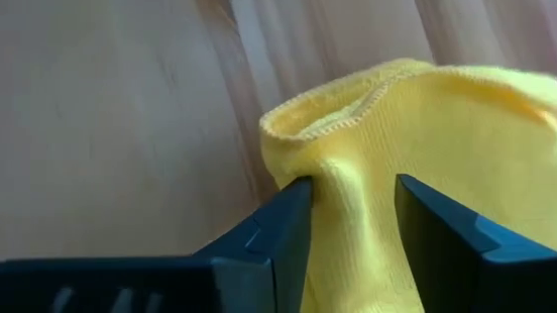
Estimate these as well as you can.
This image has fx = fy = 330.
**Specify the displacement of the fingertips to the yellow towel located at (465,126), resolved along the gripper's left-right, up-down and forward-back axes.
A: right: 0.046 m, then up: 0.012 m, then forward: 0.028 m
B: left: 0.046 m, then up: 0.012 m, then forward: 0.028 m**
A

